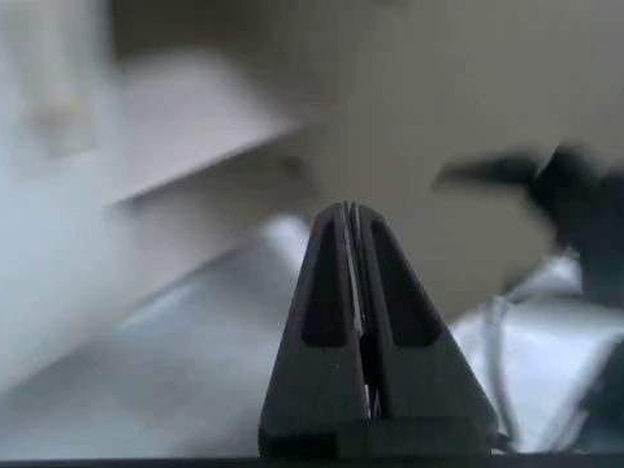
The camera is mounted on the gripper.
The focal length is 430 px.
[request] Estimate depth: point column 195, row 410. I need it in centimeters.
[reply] 79.1 cm, roughly.
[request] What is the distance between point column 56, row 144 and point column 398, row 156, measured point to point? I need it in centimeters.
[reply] I'd say 47.7 cm.
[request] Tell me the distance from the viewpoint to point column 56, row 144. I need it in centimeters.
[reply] The depth is 37.6 cm.
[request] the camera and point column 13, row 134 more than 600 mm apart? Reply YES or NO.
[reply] NO
